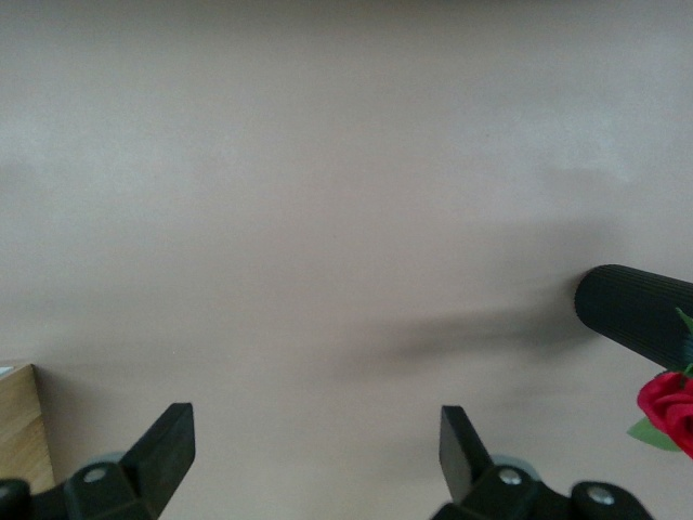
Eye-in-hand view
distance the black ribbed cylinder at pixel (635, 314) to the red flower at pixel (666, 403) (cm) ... 24.6
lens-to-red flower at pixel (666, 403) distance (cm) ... 24.6
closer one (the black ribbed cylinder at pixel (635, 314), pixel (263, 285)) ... black ribbed cylinder at pixel (635, 314)
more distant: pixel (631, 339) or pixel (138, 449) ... pixel (631, 339)
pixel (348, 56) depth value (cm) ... 52.1
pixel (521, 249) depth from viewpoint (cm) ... 56.5
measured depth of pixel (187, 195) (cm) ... 54.3
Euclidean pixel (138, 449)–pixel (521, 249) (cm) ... 53.8
